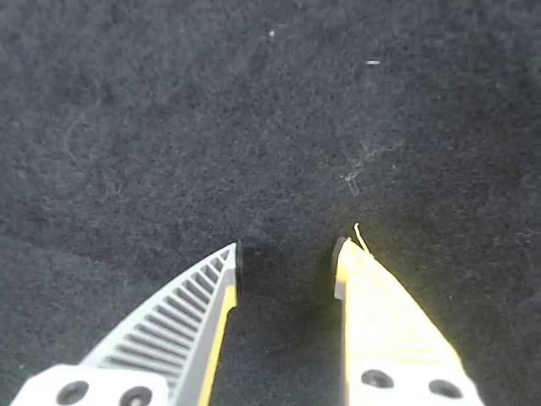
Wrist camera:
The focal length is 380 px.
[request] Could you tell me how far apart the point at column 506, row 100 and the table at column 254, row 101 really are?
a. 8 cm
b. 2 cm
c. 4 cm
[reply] a. 8 cm
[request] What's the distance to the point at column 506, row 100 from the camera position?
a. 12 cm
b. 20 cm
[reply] a. 12 cm
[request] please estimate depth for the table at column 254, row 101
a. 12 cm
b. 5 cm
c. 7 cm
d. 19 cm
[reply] a. 12 cm
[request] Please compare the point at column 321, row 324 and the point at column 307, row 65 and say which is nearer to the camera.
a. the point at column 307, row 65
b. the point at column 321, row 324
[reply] a. the point at column 307, row 65
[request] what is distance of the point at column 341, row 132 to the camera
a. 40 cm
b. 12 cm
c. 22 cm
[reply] b. 12 cm
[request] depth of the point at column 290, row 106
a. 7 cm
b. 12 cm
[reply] b. 12 cm
